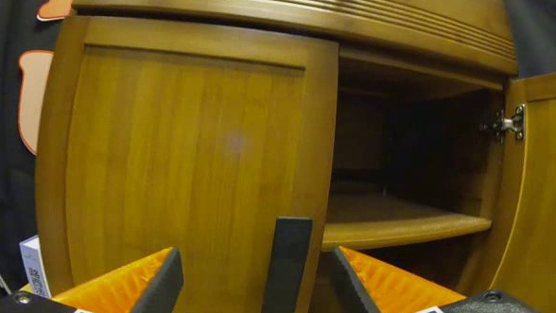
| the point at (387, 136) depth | 60.5 cm. |
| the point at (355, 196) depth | 55.1 cm. |
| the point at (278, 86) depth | 25.1 cm. |
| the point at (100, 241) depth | 23.4 cm. |
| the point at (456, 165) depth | 40.7 cm. |
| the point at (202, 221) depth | 25.2 cm. |
